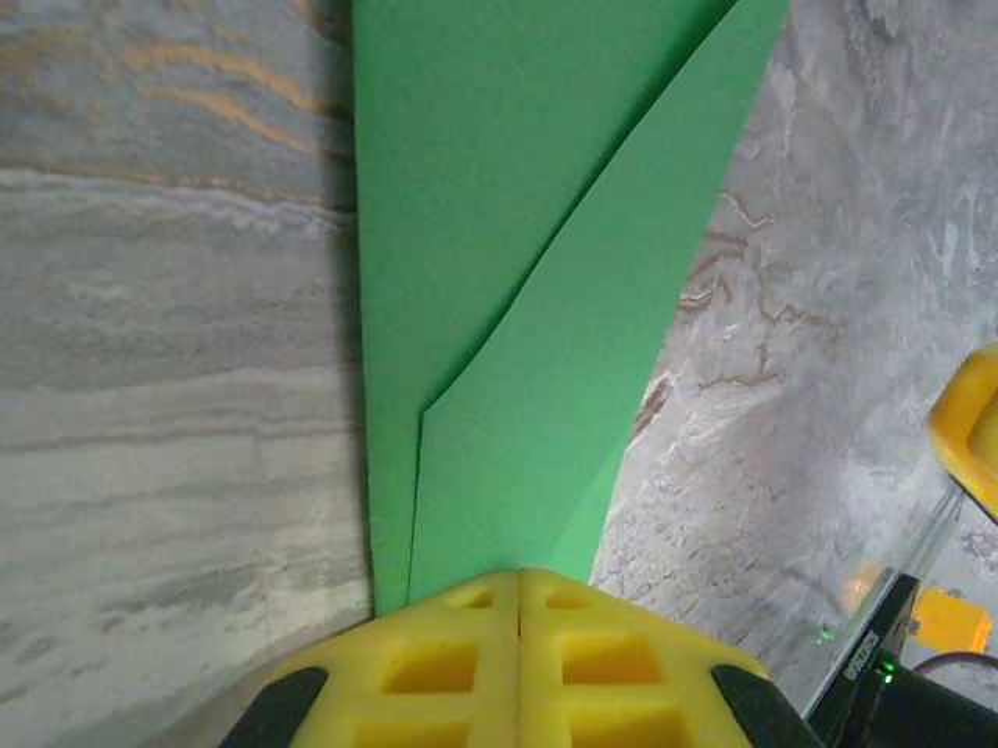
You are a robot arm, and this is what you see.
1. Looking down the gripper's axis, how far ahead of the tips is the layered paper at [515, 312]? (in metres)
About 0.007 m.
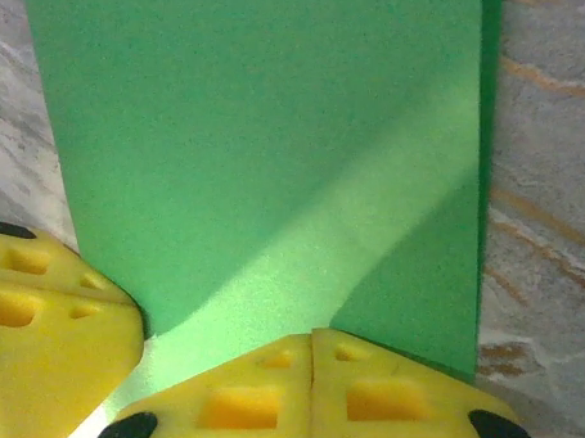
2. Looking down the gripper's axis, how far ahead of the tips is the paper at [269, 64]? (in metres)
About 0.013 m.
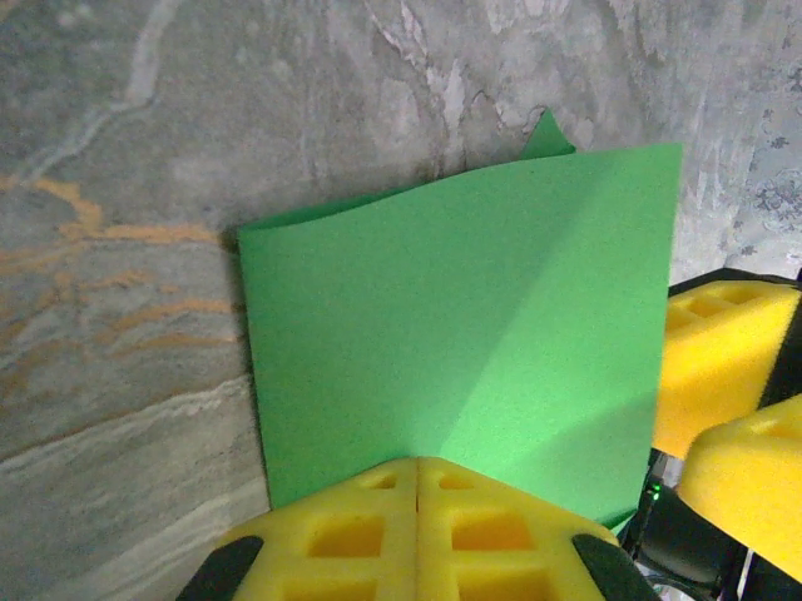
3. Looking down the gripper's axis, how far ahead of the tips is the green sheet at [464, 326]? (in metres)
About 0.008 m.
